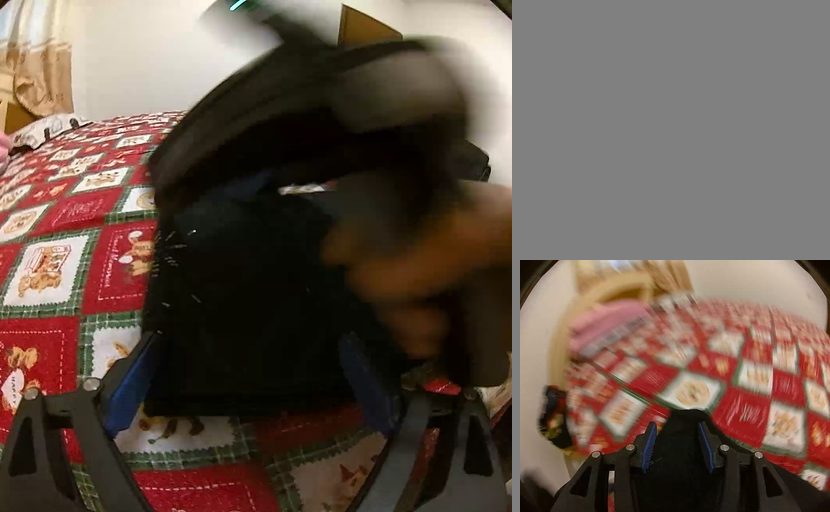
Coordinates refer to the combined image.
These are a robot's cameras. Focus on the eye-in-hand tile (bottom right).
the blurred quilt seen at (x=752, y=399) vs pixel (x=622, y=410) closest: blurred quilt seen at (x=752, y=399)
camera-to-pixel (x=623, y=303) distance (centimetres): 52.9
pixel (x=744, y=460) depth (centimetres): 6.3
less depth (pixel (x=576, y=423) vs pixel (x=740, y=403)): pixel (x=740, y=403)
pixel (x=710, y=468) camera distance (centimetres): 6.3
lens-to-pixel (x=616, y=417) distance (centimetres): 20.4
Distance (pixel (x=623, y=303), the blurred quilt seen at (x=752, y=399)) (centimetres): 81.3
